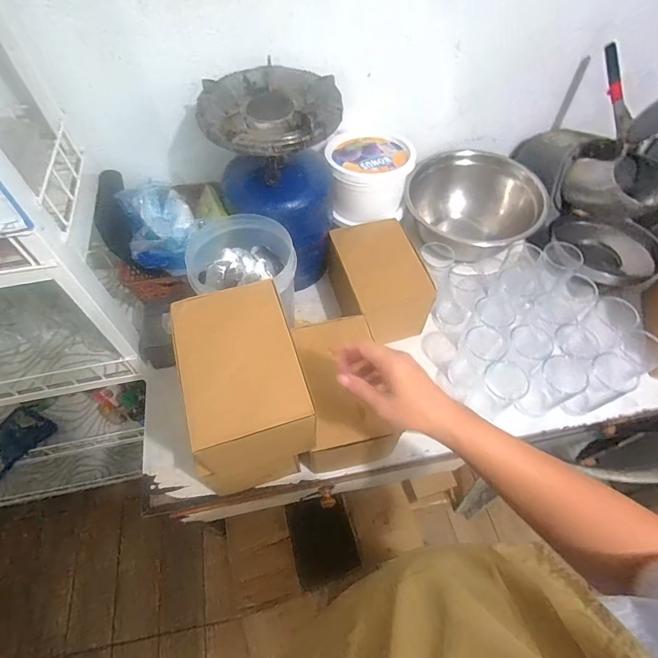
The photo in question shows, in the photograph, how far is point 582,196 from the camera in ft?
2.738

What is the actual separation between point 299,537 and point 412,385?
73.7 centimetres

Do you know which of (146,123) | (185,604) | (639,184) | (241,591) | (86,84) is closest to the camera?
(86,84)

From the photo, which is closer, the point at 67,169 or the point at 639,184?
the point at 67,169

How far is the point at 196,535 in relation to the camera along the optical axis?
128.6 cm

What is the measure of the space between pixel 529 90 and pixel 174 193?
777 millimetres

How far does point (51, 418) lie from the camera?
1.011m

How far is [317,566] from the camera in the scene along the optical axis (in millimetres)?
917

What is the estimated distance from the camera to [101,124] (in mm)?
697

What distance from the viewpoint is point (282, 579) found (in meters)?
0.916

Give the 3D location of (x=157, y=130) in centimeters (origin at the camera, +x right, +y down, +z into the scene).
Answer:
(-33.2, -38.2, 74.0)

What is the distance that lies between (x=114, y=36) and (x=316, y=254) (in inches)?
18.57

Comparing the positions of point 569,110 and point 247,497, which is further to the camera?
point 569,110

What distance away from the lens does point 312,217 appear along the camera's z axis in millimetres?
732

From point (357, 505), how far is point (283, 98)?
2.881 feet

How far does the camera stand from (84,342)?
77.9 centimetres

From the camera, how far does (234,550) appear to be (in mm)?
937

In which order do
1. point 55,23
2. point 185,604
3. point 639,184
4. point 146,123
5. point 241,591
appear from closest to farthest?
1. point 55,23
2. point 146,123
3. point 639,184
4. point 241,591
5. point 185,604

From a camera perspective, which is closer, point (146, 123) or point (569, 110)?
point (146, 123)

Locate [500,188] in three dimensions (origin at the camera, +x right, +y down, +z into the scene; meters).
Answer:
(0.368, -0.301, 0.853)

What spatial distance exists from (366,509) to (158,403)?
1.879 ft

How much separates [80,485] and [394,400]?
1344 mm

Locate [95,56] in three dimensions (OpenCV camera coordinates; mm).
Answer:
(-376, -437, 614)
